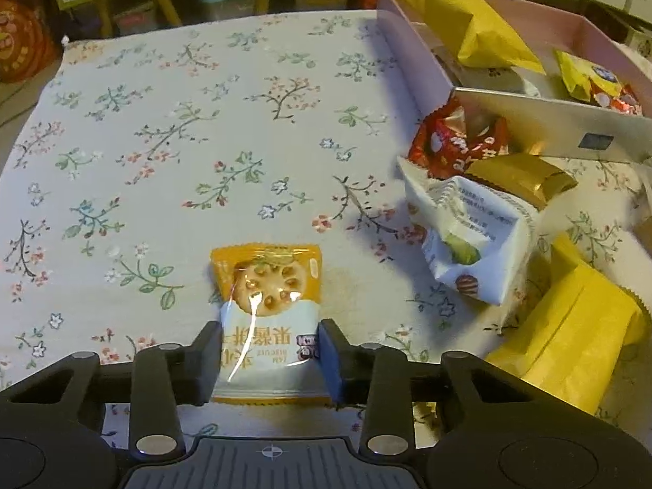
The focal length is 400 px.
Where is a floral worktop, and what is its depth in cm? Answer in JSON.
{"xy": [167, 123], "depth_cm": 26.0}
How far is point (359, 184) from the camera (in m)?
0.214
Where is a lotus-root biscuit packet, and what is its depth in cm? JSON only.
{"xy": [268, 319], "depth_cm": 14.6}
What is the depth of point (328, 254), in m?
0.189
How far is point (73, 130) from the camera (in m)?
0.268
